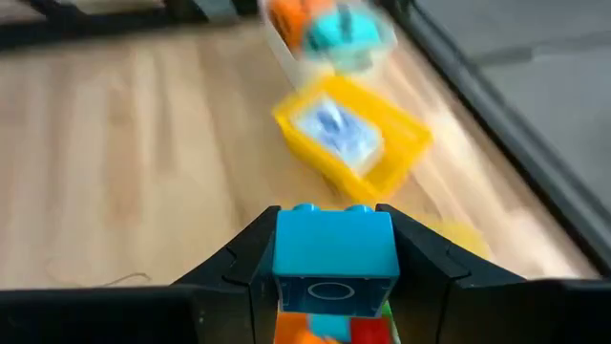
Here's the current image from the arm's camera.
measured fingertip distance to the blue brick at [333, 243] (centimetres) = 2.6
